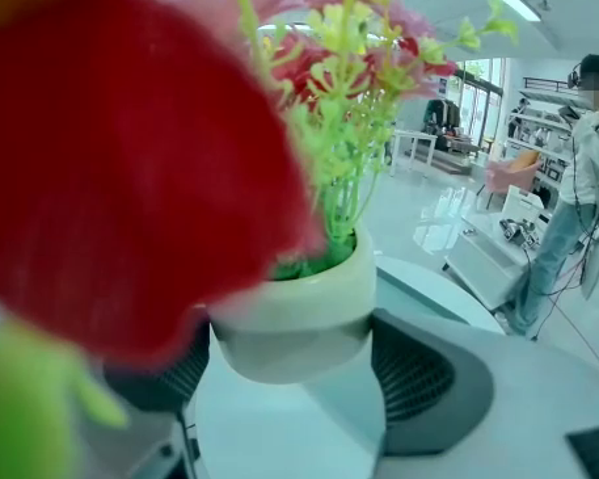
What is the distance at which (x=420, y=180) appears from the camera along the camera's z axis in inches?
117.75

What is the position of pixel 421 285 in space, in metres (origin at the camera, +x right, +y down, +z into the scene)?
(0.240, 0.095, 0.364)

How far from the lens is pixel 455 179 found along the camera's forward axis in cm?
317.7

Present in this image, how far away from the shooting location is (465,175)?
11.250 ft

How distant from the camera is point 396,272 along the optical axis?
39.4 centimetres

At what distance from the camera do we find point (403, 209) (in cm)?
216.7

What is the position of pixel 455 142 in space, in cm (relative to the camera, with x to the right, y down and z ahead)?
(403.3, -232.0, 398.7)

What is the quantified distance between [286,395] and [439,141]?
233.60 inches

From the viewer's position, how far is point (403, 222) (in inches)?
76.63

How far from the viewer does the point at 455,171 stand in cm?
343.7

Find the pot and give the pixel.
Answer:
(292,320)

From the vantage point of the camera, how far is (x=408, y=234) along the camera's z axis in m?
1.765
